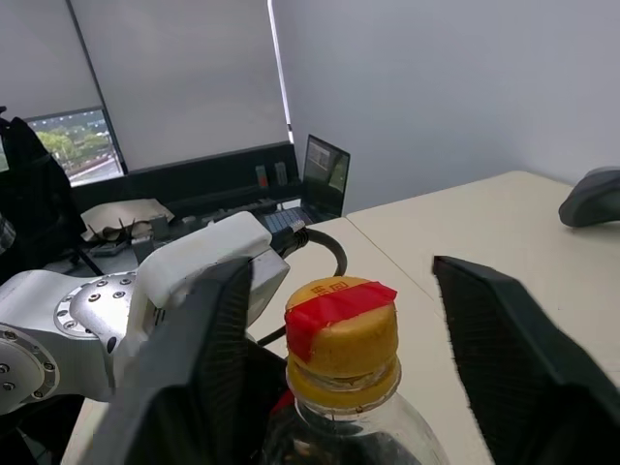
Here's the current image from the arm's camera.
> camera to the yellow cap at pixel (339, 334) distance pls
About 0.076 meters
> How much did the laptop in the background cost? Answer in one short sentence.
I can't tell the laptop's price from a photo.
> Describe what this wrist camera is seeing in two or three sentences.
A clear bottle with a capped top and a strip of tape on it stands between two dark gripper fingers, above a pale tabletop. On the left there is a white and silver robot arm, with an open laptop and some clutter behind it. The background has a plain wall and window blinds, with some greenery visible outside.
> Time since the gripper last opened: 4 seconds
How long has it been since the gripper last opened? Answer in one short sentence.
It has been 4 seconds since the gripper last opened.
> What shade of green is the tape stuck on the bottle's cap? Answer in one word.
Red
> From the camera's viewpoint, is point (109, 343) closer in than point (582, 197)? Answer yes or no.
Yes
